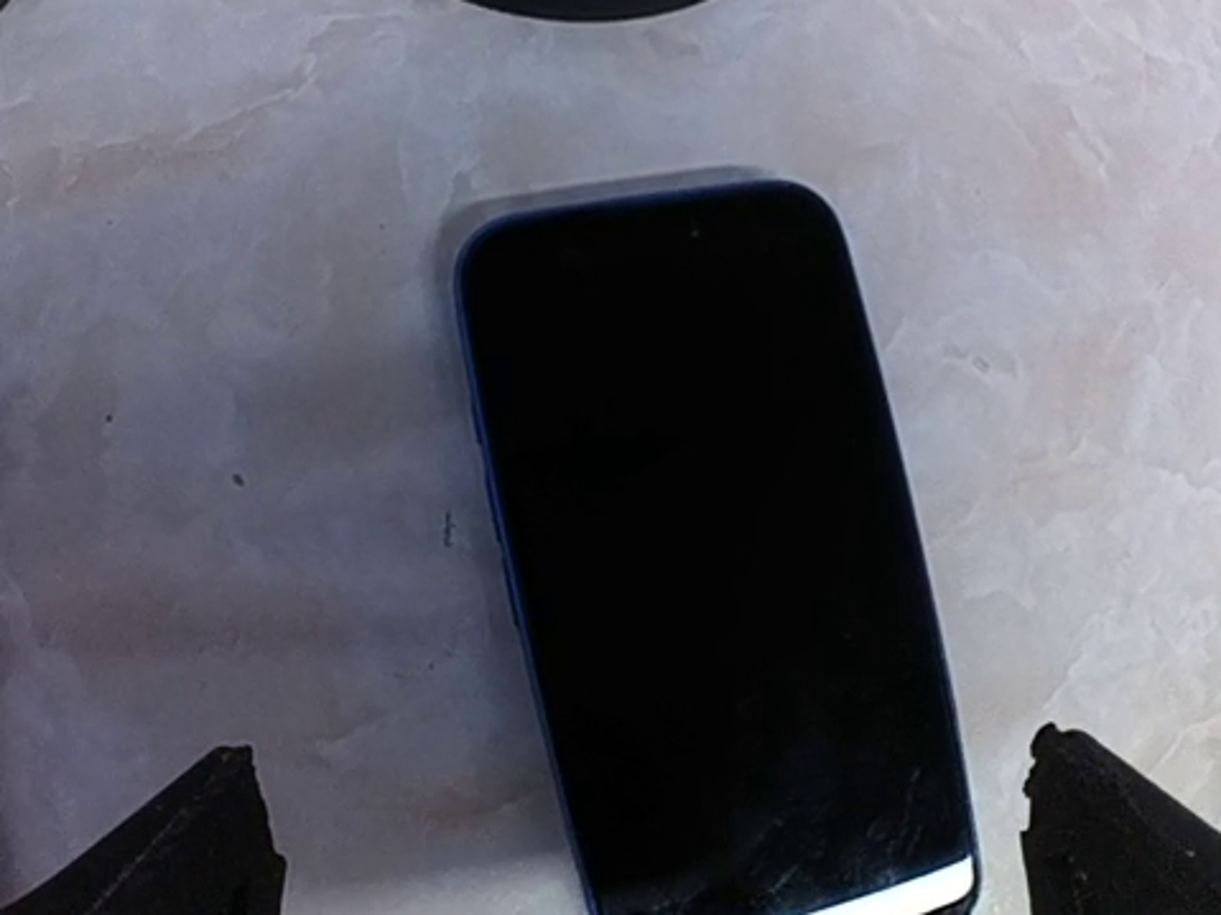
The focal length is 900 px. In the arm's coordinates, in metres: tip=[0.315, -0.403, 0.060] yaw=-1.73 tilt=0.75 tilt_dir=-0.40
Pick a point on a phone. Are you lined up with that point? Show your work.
Phone: pixel (722, 602)
Where the gripper would land, going straight down: (588, 744)
Offset right in the picture ~ 0.023 m
Offset up in the picture ~ 0.023 m
Picture right, in the arm's axes = (cos(yaw), sin(yaw)) = (cos(-1.73), sin(-1.73)) = (-0.159, -0.987)
Picture up, in the arm's axes = (-sin(yaw), cos(yaw)) = (0.987, -0.159)
Move = offset right * picture right + offset up * picture up = 0.023 * (-0.159, -0.987) + 0.023 * (0.987, -0.159) = (0.019, -0.026) m
Target = tip + move = (0.315, -0.403) + (0.019, -0.026) = (0.334, -0.429) m
Length of the move = sqrt(0.019**2 + (-0.026)**2) = 0.032 m
Lined up (within 0.02 m)? 0.032 >= 0.02, so no
